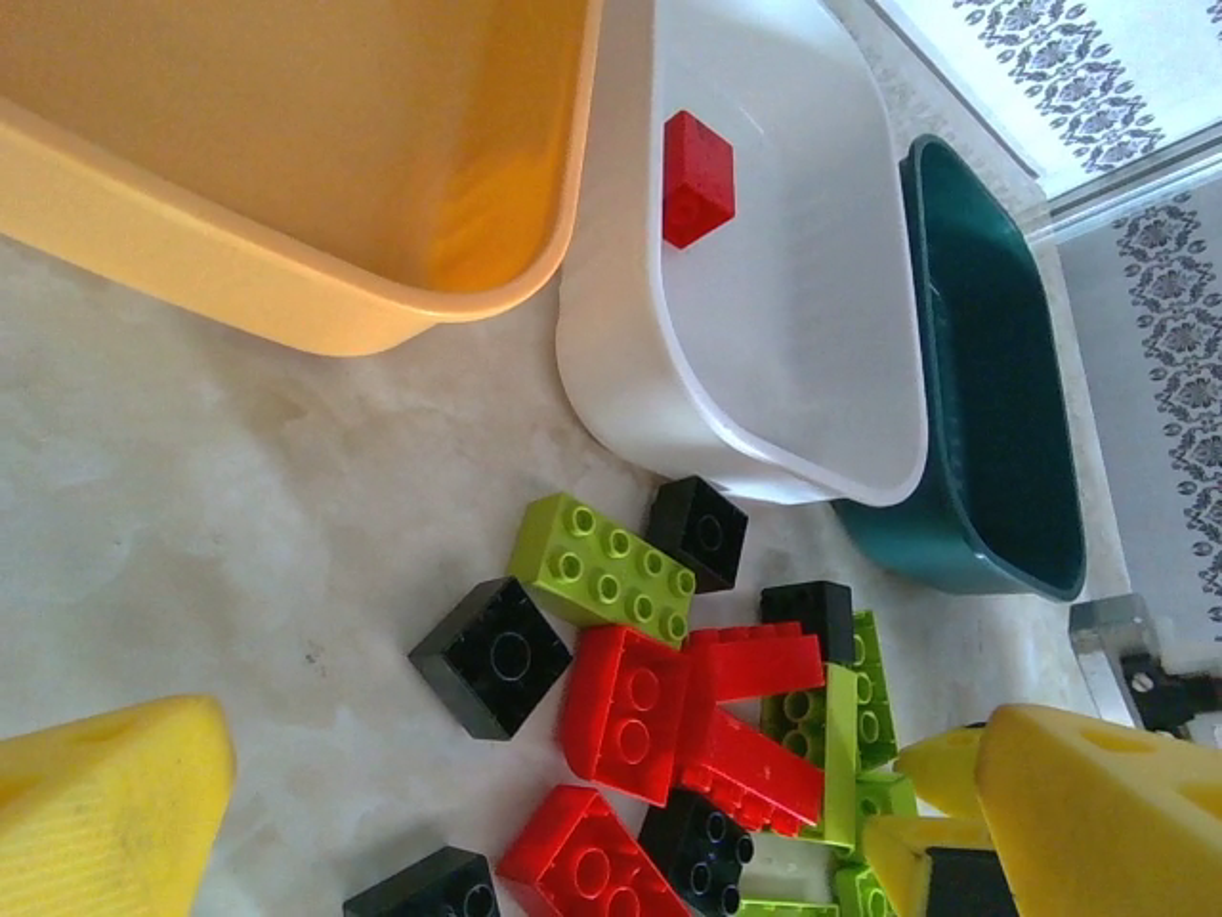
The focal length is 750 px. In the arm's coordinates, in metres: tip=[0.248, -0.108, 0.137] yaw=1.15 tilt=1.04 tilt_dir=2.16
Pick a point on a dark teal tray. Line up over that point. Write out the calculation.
Dark teal tray: pixel (978, 482)
Spot straight below the gripper: (259, 739)
Error right in the picture ≈ 0.392 m
Error up in the picture ≈ 0.152 m
Picture right, in the arm's axes = (cos(yaw), sin(yaw)) = (cos(1.15), sin(1.15)) = (0.408, 0.913)
Picture up, in the arm's axes = (-sin(yaw), cos(yaw)) = (-0.913, 0.408)
Move = error right · picture right + error up · picture up = 0.392 · (0.408, 0.913) + 0.152 · (-0.913, 0.408) = (0.021, 0.420) m
Target = tip + move = (0.248, -0.108) + (0.021, 0.420) = (0.269, 0.312) m
Length of the move = √(0.021² + 0.420²) = 0.421 m
Already lined up (within 0.02 m)? 0.421 ≥ 0.02, so no
